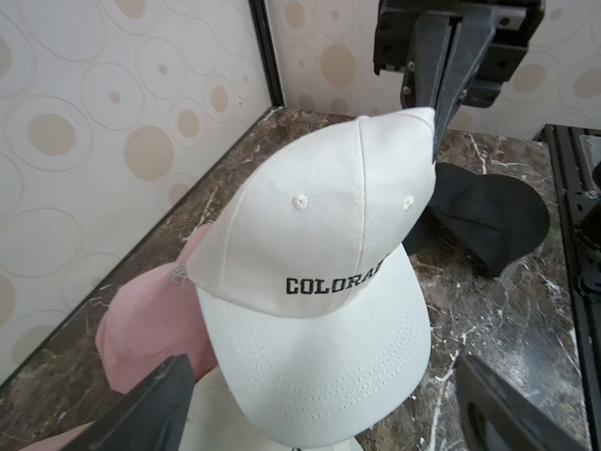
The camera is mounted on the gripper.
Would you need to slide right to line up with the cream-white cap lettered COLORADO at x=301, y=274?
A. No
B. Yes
A.
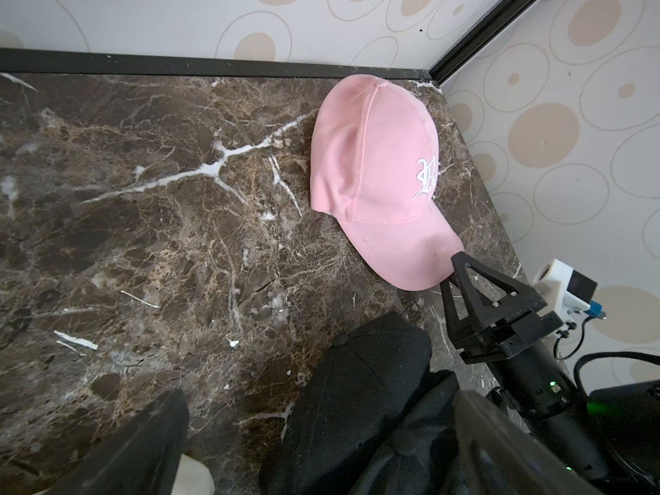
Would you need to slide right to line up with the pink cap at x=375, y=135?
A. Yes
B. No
A.
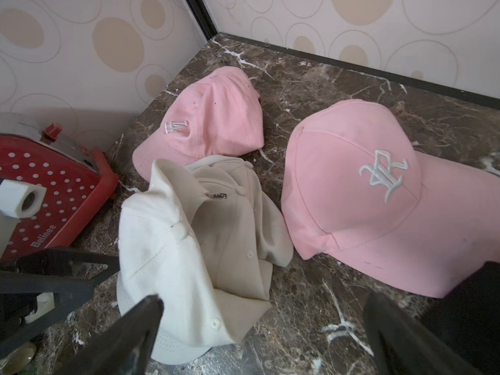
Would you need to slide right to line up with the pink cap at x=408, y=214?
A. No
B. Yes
B.
